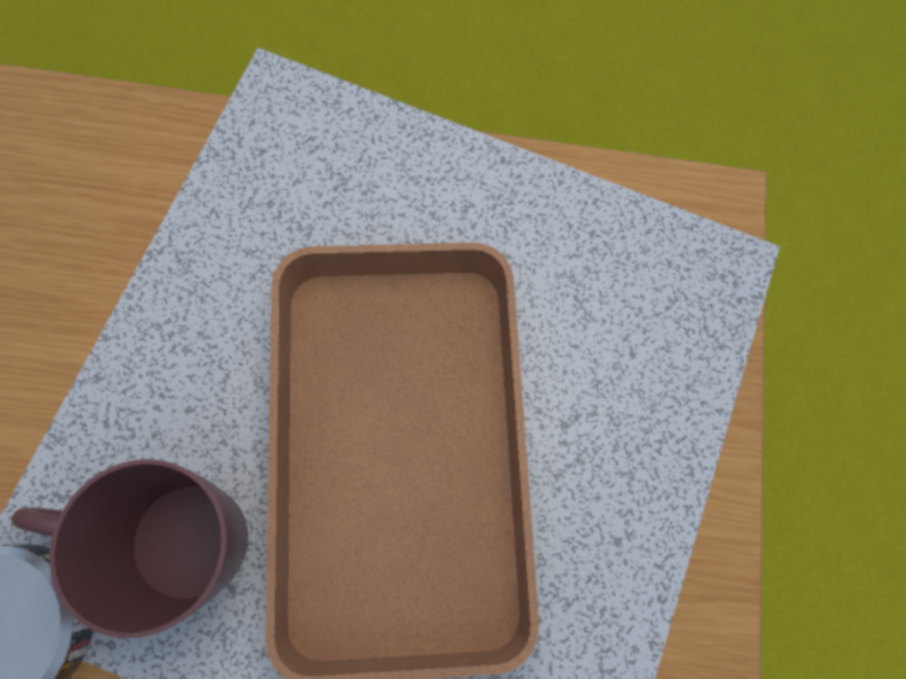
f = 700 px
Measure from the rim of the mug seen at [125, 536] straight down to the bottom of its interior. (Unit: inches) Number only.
3
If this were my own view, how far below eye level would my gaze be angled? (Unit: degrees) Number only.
75
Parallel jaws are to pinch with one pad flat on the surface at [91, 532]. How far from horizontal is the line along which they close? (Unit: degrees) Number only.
5
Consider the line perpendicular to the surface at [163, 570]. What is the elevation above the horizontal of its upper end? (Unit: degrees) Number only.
90
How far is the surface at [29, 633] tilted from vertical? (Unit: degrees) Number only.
90
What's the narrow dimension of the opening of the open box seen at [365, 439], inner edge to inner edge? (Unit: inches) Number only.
5
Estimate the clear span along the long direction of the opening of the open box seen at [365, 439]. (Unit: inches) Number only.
9
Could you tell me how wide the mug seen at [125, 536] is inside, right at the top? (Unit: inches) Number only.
3
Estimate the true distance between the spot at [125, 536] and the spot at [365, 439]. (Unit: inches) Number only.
6
